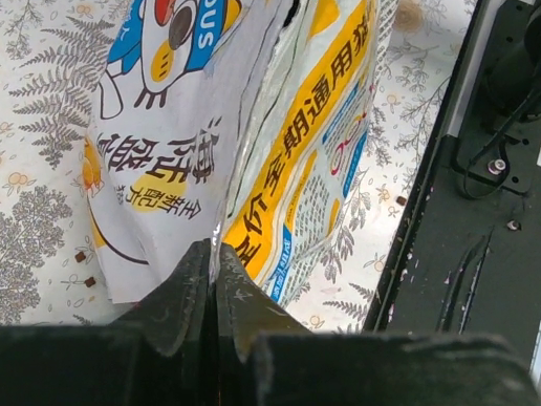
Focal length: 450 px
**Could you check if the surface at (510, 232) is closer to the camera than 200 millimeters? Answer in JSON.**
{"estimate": false}

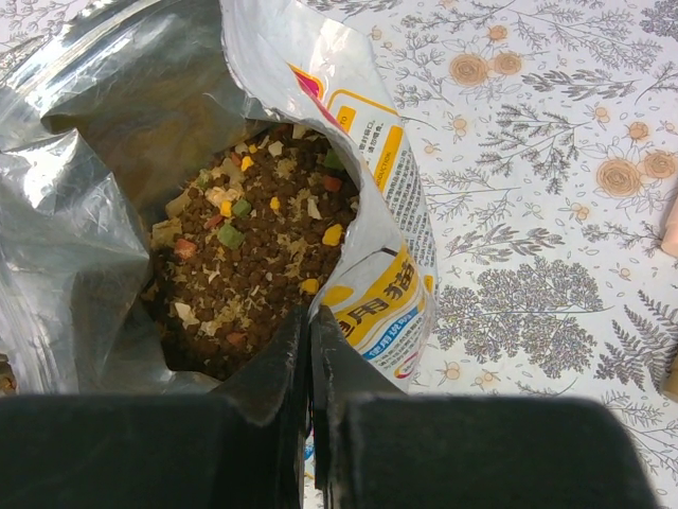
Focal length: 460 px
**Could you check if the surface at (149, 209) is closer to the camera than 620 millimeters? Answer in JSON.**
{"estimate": true}

